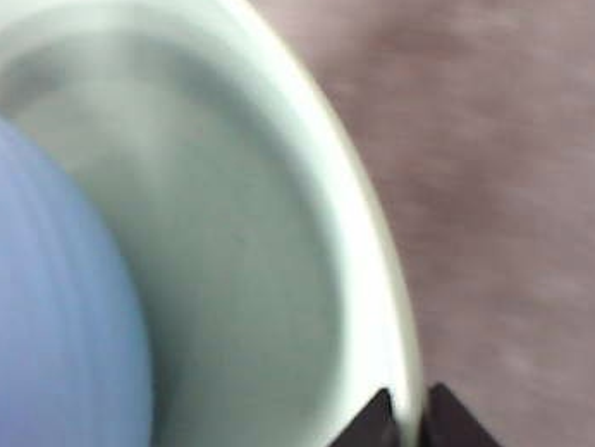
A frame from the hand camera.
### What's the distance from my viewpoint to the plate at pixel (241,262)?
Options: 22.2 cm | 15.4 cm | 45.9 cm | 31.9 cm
15.4 cm

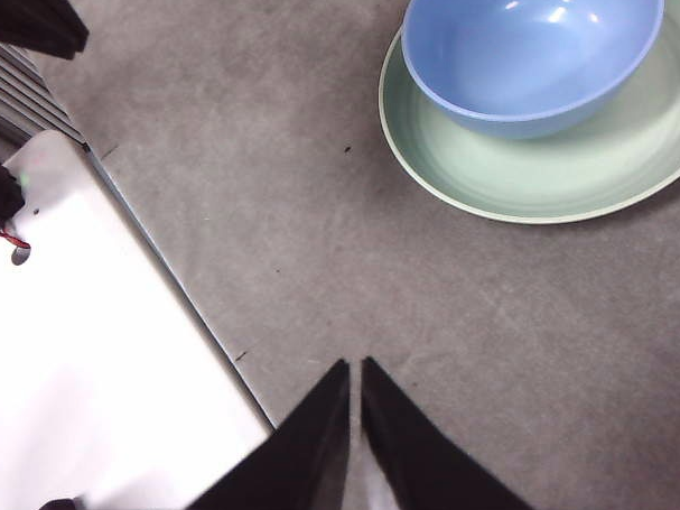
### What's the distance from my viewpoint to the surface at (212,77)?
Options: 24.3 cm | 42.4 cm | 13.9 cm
42.4 cm

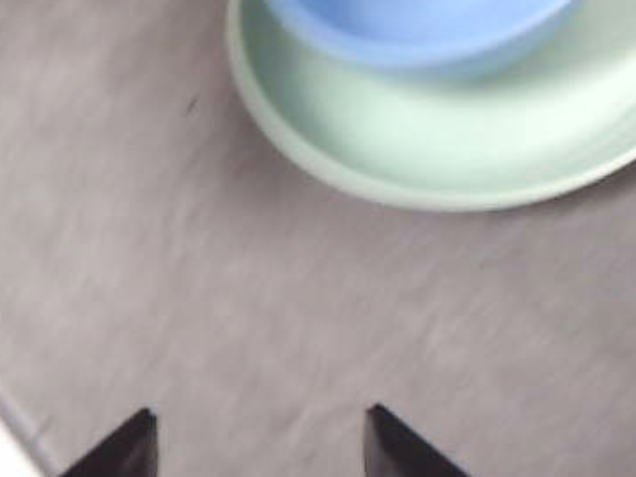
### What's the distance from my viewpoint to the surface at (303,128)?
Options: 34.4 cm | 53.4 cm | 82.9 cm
34.4 cm

